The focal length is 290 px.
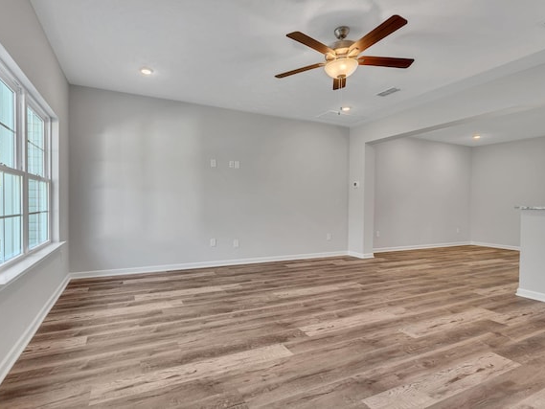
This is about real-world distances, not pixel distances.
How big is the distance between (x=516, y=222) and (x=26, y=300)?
30.8ft

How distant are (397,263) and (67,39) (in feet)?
19.0

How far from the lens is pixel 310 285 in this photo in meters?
3.90

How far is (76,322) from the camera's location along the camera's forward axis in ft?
8.57

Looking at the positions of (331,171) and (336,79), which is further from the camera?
(331,171)

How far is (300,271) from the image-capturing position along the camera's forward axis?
4692 millimetres

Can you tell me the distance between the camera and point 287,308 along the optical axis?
3.05 metres

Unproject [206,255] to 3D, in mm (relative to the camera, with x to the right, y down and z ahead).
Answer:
(-1136, 872, 4878)

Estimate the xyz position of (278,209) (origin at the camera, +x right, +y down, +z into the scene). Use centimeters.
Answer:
(11, 9, 550)

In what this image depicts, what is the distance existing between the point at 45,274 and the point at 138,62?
2500mm

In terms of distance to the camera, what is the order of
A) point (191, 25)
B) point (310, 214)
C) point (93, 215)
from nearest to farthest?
point (191, 25) < point (93, 215) < point (310, 214)

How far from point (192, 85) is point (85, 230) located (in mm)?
2581

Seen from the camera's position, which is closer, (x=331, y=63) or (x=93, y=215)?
(x=331, y=63)

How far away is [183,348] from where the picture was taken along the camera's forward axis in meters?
2.21

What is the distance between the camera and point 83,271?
408cm

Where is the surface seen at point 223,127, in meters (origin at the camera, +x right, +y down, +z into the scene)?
(-0.86, -1.34, 4.99)

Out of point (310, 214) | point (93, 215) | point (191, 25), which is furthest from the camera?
point (310, 214)

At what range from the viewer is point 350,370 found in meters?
1.96

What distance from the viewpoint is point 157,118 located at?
4.49 meters

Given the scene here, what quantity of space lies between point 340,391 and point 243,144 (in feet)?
13.8

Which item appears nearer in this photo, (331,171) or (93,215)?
(93,215)

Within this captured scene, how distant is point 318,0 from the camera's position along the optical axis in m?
2.32

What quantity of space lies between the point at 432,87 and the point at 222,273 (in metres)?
4.07
